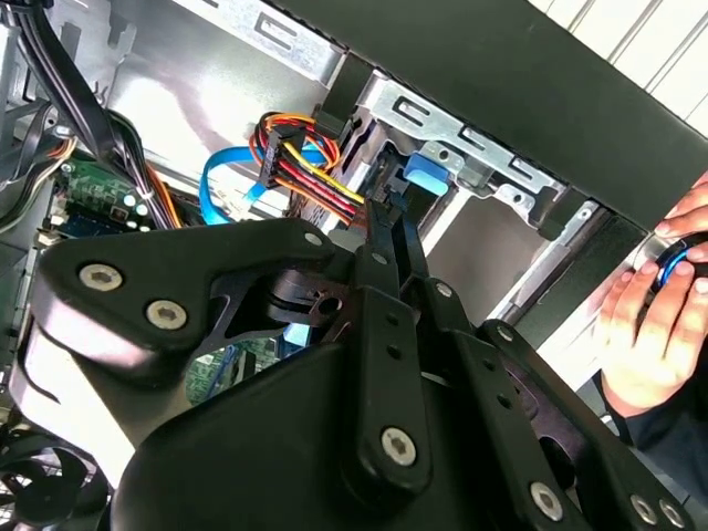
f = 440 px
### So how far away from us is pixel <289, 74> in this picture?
286 mm or so.

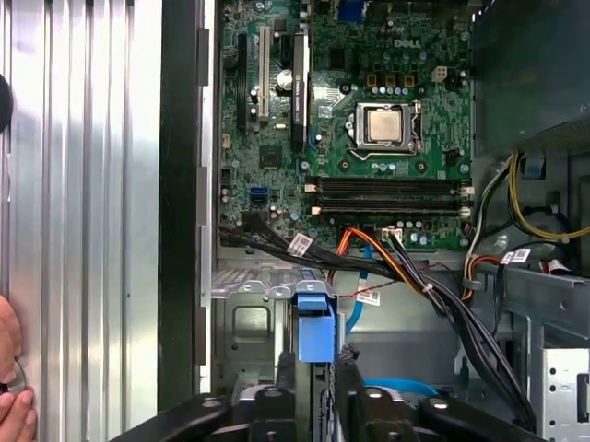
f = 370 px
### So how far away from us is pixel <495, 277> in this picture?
308 mm or so.

